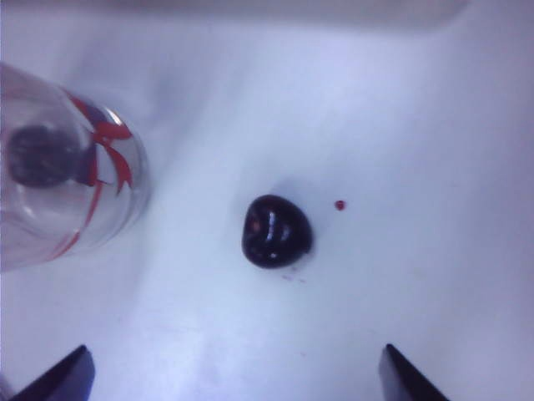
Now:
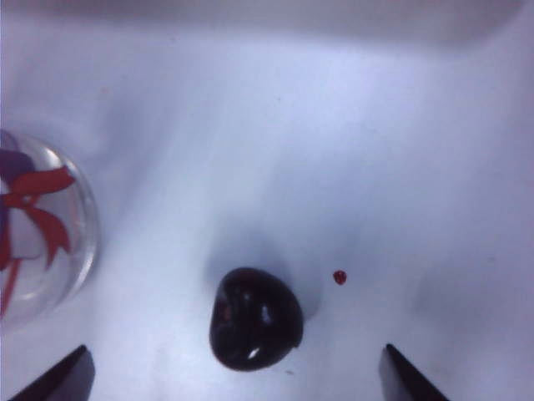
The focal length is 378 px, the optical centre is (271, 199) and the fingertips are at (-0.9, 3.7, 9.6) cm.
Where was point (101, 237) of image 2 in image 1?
[152, 182]
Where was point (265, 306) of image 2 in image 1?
[283, 223]
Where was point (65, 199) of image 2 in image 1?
[127, 147]
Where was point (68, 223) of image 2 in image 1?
[131, 164]
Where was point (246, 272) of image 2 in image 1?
[270, 197]
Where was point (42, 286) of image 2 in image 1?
[112, 208]
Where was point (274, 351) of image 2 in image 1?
[290, 253]
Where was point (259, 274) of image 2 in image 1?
[280, 199]
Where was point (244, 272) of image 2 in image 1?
[269, 197]
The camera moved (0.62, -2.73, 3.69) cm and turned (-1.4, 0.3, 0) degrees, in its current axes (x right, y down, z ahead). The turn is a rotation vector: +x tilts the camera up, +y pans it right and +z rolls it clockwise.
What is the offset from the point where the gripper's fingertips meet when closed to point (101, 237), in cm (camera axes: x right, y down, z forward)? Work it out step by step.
Match in image 1: (152, 182)
Lens distortion: small
Without the rotation = (152, 182) rotated by (1.4, -0.3, 0) degrees = (150, 173)
Shift in y = 173 - 237 = -64 px
Pixels from centre = 173 - 199 = -26 px
Depth = (focal length * move down - pixels from centre * move ahead) / shift = (378 * (-2.73) - (-26) * 3.69) / (-64) = (-1031.94 - (-95.94)) / (-64) = -936 / (-64) = 14.6 cm
Right of the camera = (x - centre x) * depth / focal length = (101 - 271) * 14.6 / 378 = -6.6 cm
Down from the camera = (y - centre y) * depth / focal length = (237 - 199) * 14.6 / 378 = 1.5 cm
From the fingertips = (right, down, depth) - fingertips = (-6.6, 1.5, 14.6) - (-0.9, 3.7, 9.6) = (-5.7, -2.2, 5.0) cm
If I closed now, would that point be between the fingertips? no
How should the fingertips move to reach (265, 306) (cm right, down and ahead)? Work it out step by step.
Match in image 1: (283, 223)
Lens distortion: small
Without the rotation = (283, 223) rotated by (1.4, -0.3, 0) degrees = (281, 214)
Shift in y = 214 - 306 = -92 px
Pixels from centre = 214 - 199 = 15 px
Depth = (focal length * move down - pixels from centre * move ahead) / shift = (378 * (-2.73) - 15 * 3.69) / (-92) = (-1031.94 - 55.35) / (-92) = -1087.29 / (-92) = 11.8 cm
Right of the camera = (x - centre x) * depth / focal length = (265 - 271) * 11.8 / 378 = -0.2 cm
Down from the camera = (y - centre y) * depth / focal length = (306 - 199) * 11.8 / 378 = 3.3 cm
From the fingertips = (right, down, depth) - fingertips = (-0.2, 3.3, 11.8) - (-0.9, 3.7, 9.6) = (0.7, -0.4, 2.2) cm
If I closed now, would that point be between the fingertips? no
